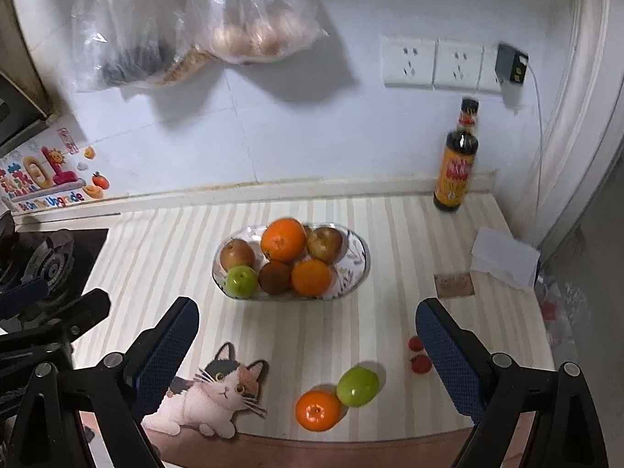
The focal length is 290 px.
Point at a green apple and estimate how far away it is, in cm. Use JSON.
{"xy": [357, 386], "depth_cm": 32.2}
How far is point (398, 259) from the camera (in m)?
0.50
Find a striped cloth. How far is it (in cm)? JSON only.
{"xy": [156, 256], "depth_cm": 57.0}
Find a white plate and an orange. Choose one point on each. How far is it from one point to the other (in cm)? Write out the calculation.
White plate: at (350, 268), depth ≈ 48.6 cm
Orange: at (283, 239), depth ≈ 46.9 cm
Gap in the image plane ≈ 12.4 cm
Depth gap = 48.6 − 46.9 = 1.7 cm
Distance = √(gap in the image plane² + depth gap²) = √(12.4² + 1.7²) = 12.5 cm
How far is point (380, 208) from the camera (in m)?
0.58
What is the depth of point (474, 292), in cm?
42.9
